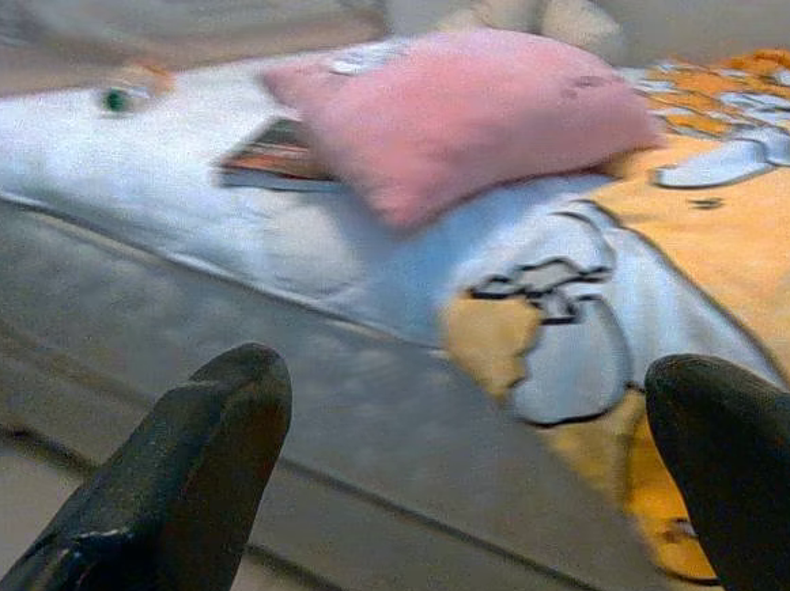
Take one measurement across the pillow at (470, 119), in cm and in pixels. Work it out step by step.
Physical size ≈ 35.3 cm
Endpoints: (312, 152), (631, 87)
Size in the image = √((631 − 312)² + (152 − 87)²) = 326 px
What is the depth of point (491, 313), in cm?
46.0
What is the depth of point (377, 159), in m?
0.46
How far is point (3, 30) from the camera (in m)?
0.86
